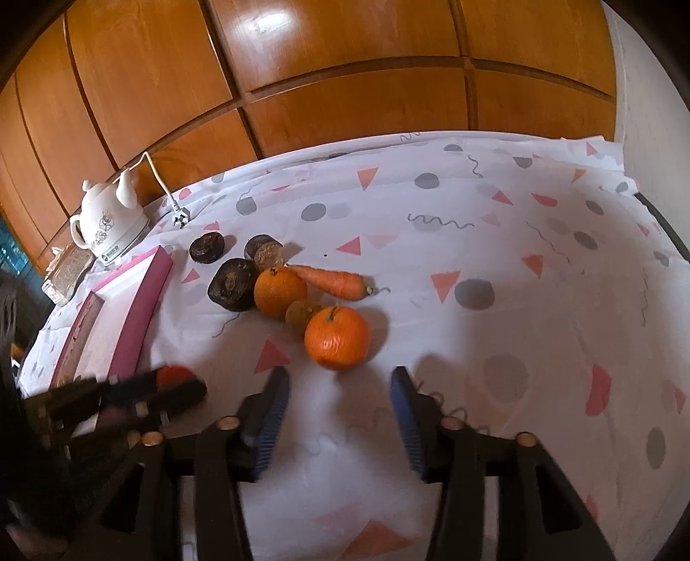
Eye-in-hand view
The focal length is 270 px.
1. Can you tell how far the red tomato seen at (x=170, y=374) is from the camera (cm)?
About 14.0 cm from the camera.
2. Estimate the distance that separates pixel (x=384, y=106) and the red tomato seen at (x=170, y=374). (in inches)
Best guess: 18.1 in.
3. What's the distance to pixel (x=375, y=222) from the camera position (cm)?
That's 26.4 cm.
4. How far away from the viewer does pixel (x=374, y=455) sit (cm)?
The camera is 12.1 cm from pixel (x=374, y=455).
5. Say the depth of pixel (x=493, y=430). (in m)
Maybe 0.113 m.
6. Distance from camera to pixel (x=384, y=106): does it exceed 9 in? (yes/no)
Yes.
